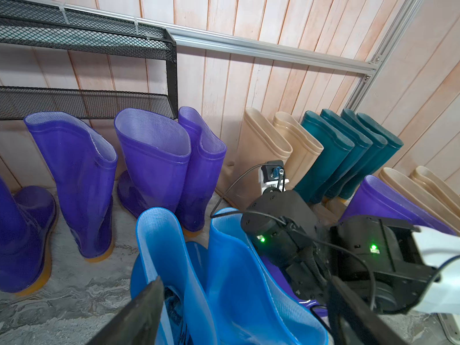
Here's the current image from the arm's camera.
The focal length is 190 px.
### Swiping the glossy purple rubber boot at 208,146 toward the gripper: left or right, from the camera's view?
Right

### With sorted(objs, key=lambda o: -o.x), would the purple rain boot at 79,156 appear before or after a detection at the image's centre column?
After

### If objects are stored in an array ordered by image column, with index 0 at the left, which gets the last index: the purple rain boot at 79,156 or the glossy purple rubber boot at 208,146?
The glossy purple rubber boot

